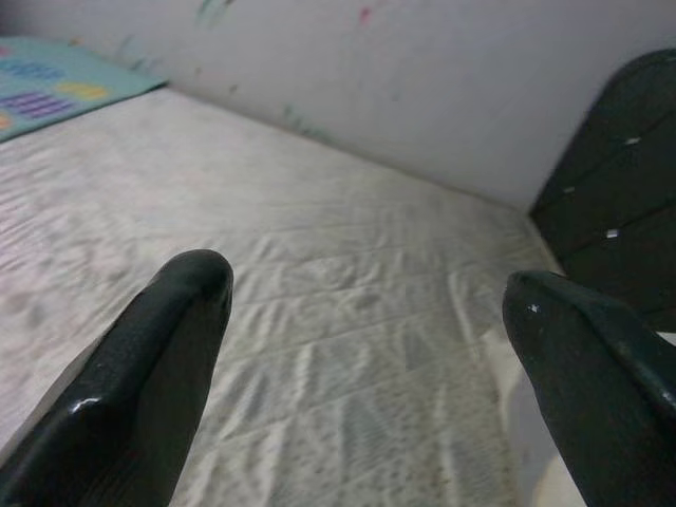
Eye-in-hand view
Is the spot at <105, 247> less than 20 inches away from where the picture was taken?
No
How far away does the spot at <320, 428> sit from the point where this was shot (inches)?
20 inches
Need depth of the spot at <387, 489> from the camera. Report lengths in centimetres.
47 centimetres
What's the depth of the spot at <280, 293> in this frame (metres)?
0.69 metres
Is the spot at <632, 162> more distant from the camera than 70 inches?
No
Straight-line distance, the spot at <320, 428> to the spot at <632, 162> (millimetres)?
896 millimetres
